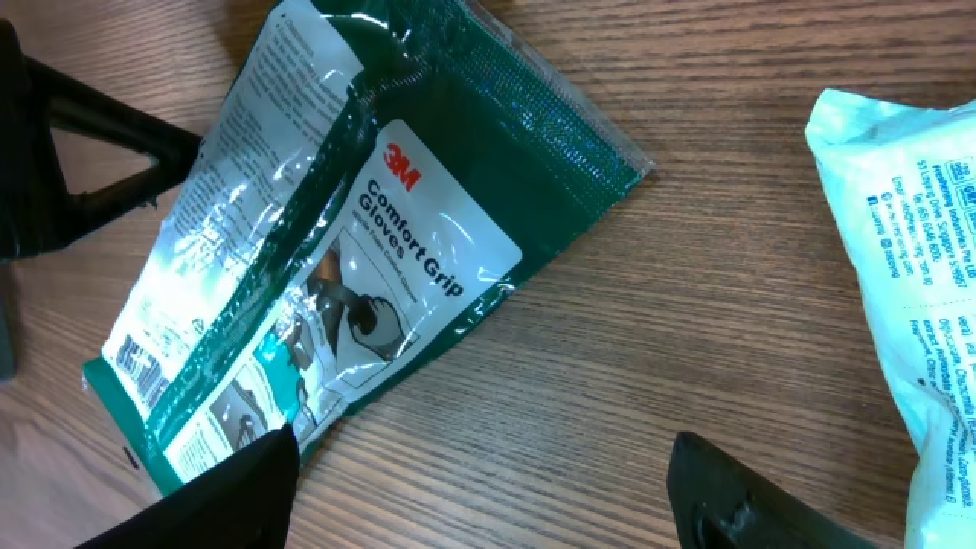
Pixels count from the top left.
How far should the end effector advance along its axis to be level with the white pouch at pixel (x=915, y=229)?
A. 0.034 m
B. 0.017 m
B.

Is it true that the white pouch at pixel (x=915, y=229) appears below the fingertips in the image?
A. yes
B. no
B.

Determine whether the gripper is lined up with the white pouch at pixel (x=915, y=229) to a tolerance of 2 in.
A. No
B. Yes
A.

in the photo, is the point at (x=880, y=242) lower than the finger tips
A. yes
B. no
B.

